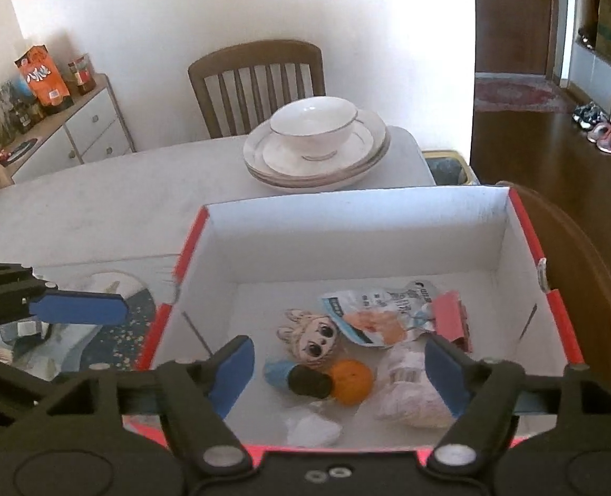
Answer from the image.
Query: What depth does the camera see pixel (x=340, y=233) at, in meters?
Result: 0.358
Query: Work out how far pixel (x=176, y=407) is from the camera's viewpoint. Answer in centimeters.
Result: 7.3
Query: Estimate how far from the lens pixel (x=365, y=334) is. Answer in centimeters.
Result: 31.9
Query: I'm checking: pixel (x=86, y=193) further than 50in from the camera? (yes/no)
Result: No.
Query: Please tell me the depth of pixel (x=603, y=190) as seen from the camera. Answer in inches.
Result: 58.4
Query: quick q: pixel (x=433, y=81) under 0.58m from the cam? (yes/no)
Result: No.
